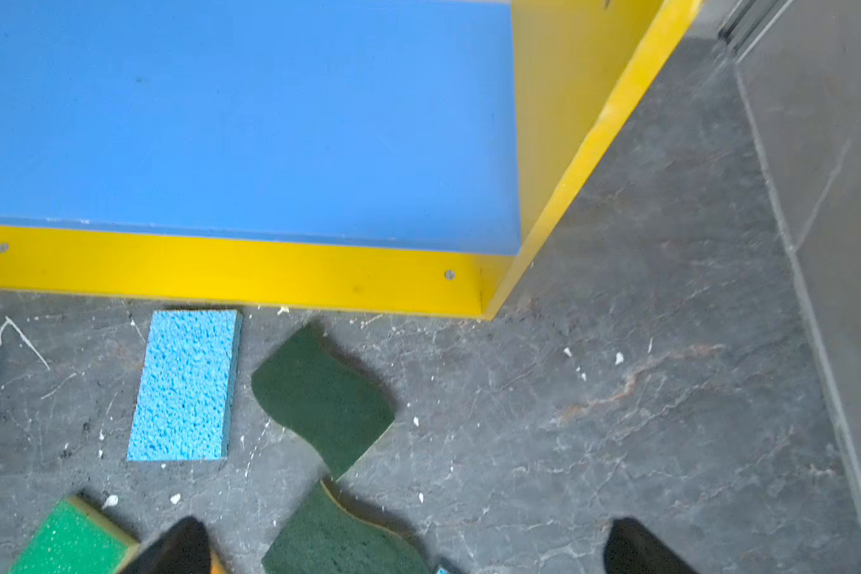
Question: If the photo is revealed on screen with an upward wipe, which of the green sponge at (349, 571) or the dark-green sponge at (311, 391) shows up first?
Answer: the green sponge

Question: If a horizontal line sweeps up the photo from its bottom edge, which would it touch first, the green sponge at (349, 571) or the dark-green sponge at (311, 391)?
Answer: the green sponge

